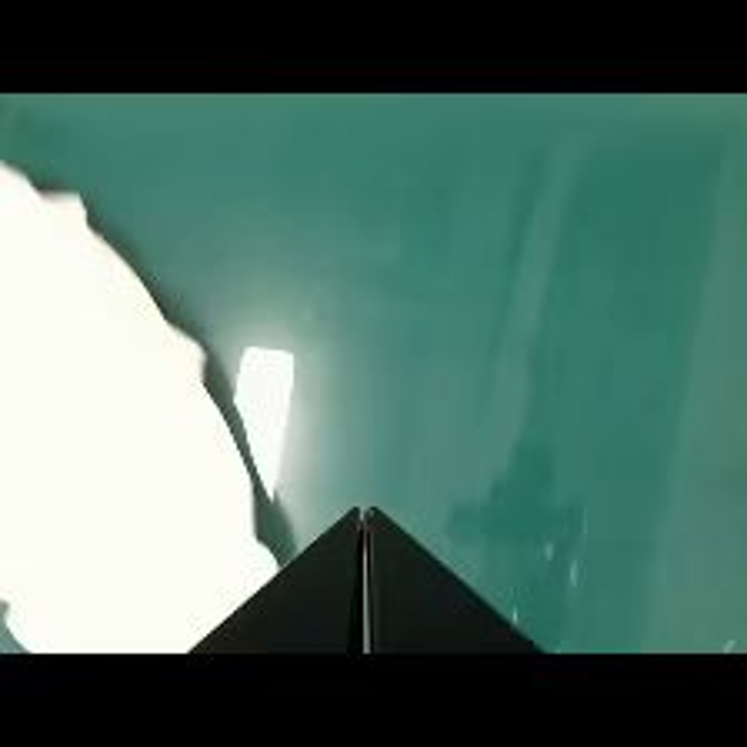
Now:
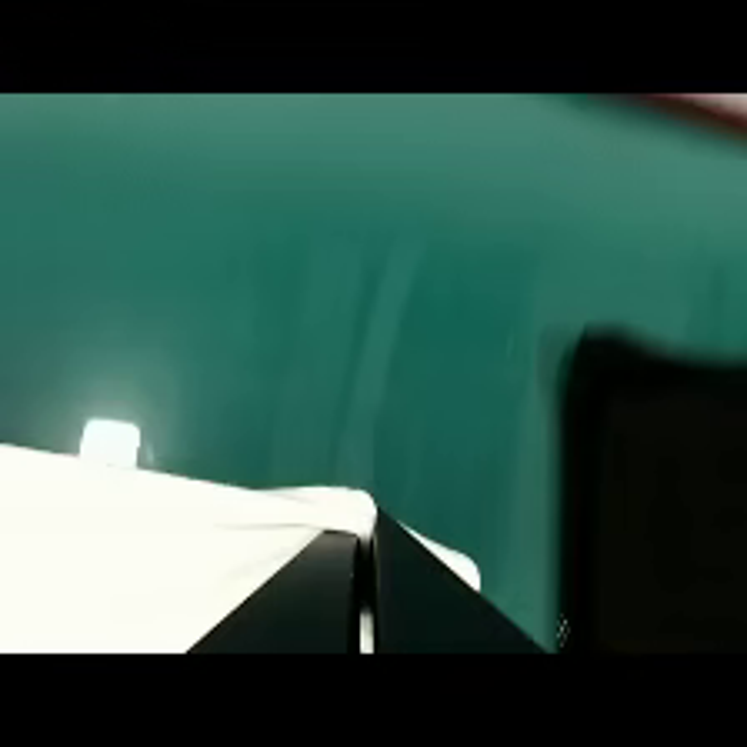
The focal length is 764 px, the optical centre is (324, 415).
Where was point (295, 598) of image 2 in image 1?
on the gripper
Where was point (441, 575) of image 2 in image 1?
on the gripper
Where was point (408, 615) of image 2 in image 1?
on the gripper
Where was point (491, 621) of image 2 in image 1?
on the gripper
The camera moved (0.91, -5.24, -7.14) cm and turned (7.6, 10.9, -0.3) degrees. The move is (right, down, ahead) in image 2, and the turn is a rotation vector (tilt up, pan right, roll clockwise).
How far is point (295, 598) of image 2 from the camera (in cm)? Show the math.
Match in image 1: it moves with the camera, so can't triangulate
Depth by eye ≈ 12.1 cm
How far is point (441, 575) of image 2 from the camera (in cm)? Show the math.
Match in image 1: it moves with the camera, so can't triangulate
Depth by eye ≈ 13.3 cm
